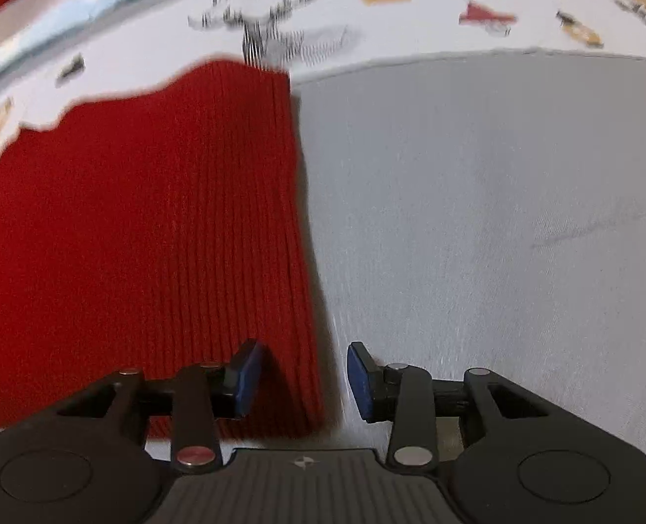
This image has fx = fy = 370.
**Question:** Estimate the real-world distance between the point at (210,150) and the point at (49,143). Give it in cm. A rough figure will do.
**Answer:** Looks like 20 centimeters.

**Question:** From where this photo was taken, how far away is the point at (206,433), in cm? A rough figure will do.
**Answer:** 6 centimeters from the camera.

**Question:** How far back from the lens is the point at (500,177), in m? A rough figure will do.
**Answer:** It's roughly 0.22 meters from the lens.

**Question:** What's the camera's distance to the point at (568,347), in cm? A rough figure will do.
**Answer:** 17 centimeters.

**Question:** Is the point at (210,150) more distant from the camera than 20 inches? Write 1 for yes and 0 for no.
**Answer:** 0

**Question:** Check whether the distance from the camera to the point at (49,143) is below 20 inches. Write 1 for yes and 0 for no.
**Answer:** 1

